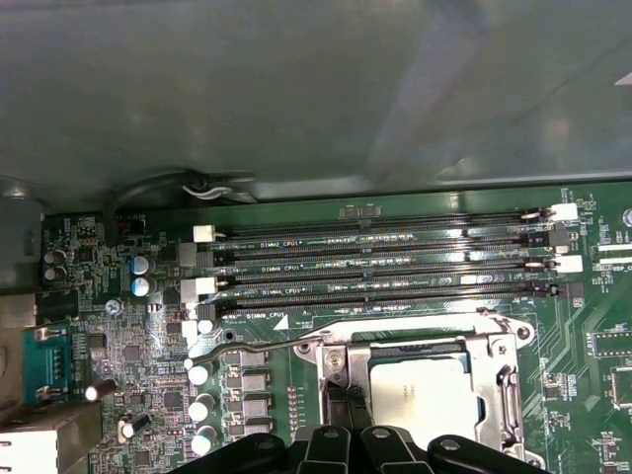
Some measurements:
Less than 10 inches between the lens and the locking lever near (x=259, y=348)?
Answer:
yep
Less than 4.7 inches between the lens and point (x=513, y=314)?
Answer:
nope
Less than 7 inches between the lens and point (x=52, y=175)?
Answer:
yep
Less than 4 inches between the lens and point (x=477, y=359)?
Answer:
nope
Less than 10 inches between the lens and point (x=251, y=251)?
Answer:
yep
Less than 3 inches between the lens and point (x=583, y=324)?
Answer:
nope
